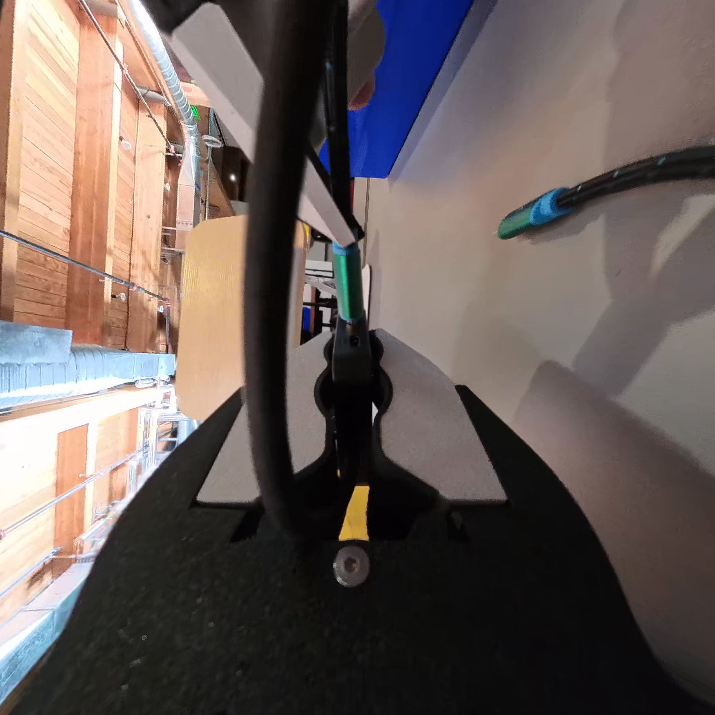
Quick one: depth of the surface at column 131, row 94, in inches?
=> About 175.1 in.
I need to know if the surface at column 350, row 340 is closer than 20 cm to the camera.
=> Yes.
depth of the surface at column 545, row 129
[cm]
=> About 14.0 cm.
